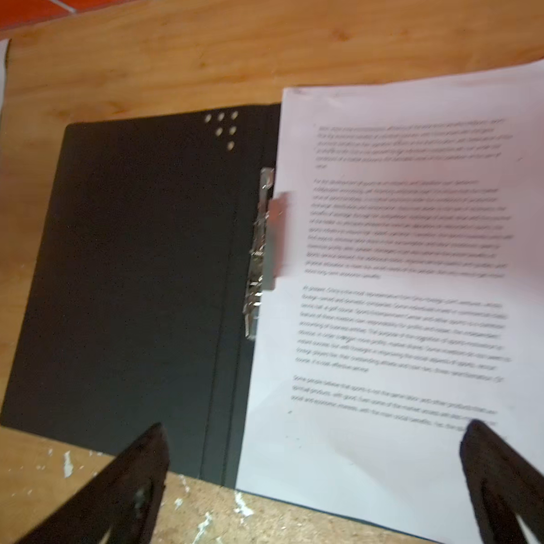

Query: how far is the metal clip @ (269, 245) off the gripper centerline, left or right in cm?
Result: 3.7cm to the left
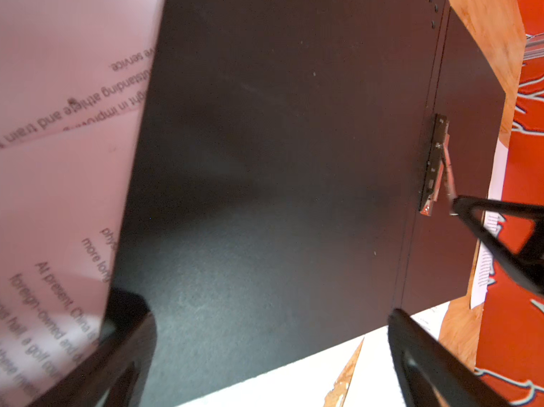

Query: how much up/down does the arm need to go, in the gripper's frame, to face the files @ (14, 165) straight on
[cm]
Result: 6.1cm up
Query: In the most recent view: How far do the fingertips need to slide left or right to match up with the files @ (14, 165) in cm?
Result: 7.5cm to the left
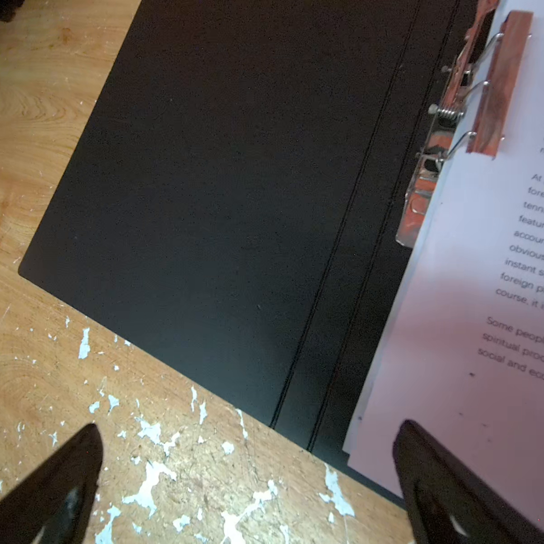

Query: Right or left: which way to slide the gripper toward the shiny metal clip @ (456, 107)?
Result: right
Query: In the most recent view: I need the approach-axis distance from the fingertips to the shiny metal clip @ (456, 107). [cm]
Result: approx. 10.6cm
